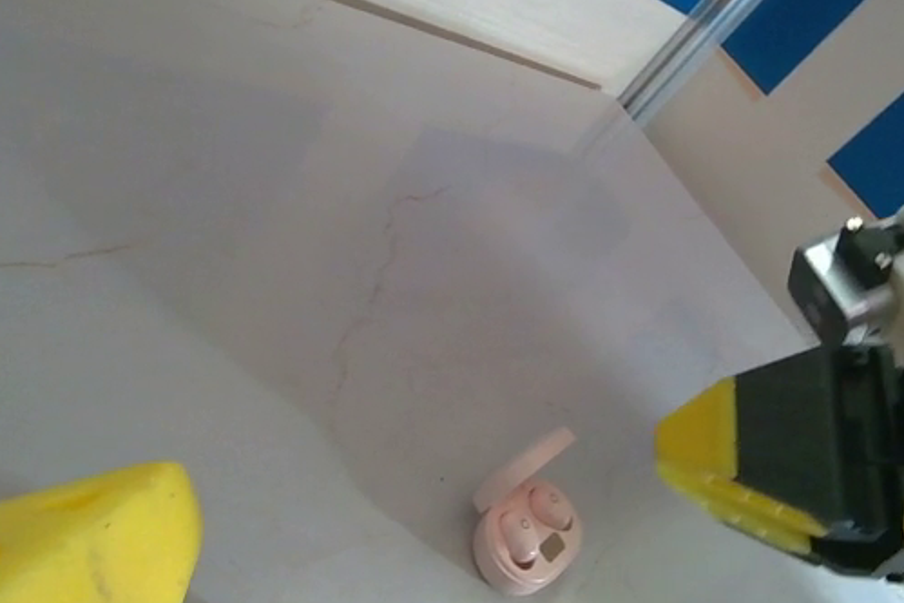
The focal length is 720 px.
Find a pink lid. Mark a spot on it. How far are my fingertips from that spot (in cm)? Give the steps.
Where the fingertips would meet: pixel (551, 495), depth ≈ 9.4 cm
Pink lid: pixel (508, 477), depth ≈ 30.5 cm
Forward = object depth - fingertip depth = 30.5 - 9.4 = 21.1 cm
Right of the fingertips ≈ -1.5 cm
Down from the fingertips ≈ 7.1 cm
Distance = √(forward² + right² + down²) = √(21.1² + (-1.5)² + 7.1²) = 22.3 cm
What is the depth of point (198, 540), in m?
0.095
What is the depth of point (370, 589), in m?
0.268
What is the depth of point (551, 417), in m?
0.403
